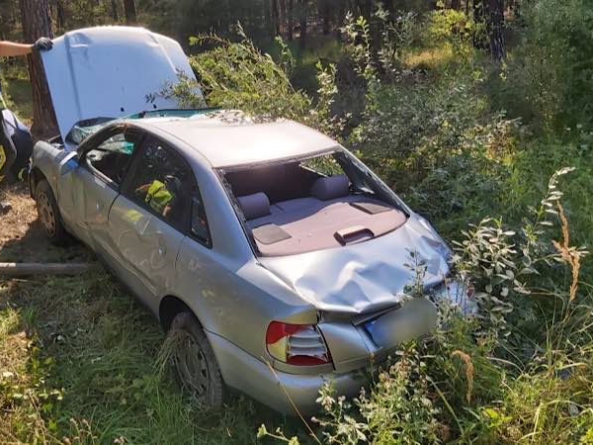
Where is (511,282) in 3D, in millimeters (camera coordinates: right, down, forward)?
(1330, 371, 3357)

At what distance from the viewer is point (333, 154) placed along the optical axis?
11.8 ft

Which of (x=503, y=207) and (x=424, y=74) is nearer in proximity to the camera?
(x=503, y=207)

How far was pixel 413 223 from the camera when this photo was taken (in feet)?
10.6

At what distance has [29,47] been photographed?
505 centimetres

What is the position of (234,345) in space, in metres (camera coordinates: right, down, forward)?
(-0.31, 0.61, 2.62)

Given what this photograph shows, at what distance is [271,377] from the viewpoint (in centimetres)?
249

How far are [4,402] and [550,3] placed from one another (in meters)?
6.32

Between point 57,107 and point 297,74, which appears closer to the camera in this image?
point 57,107

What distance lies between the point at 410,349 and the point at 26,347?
2.53 meters

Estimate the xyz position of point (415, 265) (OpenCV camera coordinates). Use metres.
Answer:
(0.61, 0.22, 2.73)

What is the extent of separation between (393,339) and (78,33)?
4.74 metres

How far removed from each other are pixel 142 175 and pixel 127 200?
0.21m

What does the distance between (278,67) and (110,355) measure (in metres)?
3.41

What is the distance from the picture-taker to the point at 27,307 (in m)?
3.98

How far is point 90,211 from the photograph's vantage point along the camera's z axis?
13.0ft

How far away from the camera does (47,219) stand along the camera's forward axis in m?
4.95

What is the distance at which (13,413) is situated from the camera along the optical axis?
2.86 meters

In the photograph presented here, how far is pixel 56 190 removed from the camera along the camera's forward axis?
4532mm

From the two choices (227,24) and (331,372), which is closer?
(331,372)

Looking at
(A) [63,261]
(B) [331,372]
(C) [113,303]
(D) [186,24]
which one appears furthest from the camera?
(D) [186,24]

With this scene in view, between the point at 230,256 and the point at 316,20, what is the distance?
60.6ft

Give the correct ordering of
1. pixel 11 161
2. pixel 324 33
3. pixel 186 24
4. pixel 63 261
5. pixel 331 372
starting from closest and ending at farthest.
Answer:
pixel 331 372 < pixel 63 261 < pixel 11 161 < pixel 186 24 < pixel 324 33
